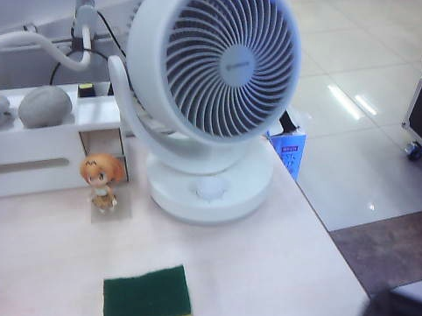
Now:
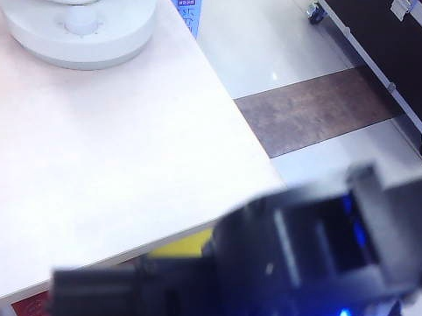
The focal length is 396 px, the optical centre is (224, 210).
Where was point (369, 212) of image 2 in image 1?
moved
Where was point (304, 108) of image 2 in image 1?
[407, 242]
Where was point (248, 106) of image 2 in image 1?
[345, 238]
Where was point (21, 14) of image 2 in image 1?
[163, 183]
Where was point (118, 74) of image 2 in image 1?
[236, 230]
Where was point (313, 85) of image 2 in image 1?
[416, 219]
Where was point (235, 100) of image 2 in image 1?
[333, 232]
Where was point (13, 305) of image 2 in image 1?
out of view
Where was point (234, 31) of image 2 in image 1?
[331, 167]
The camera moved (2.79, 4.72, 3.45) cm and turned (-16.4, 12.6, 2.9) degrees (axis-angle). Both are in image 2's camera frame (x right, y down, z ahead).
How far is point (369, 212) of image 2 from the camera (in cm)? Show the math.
Same point in image 1: it moved, so can't triangulate
Depth by eye ≈ 14.0 cm
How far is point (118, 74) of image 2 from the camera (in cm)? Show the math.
Same point in image 1: (236, 230)
Lens distortion: small
Corrected for the turn = (236, 230) rotated by (16.4, -12.6, -2.9) degrees = (145, 115)
Parallax in y = 115 - 74 = 41 px
Pixels from centre = 115 - 210 = -95 px
Depth = (focal length * move down - pixels from centre * move ahead) / parallax = (396 * 4.72 - (-95) * 3.45) / 41 = (1869.12 - (-327.75)) / 41 = 2196.87 / 41 = 53.6 cm
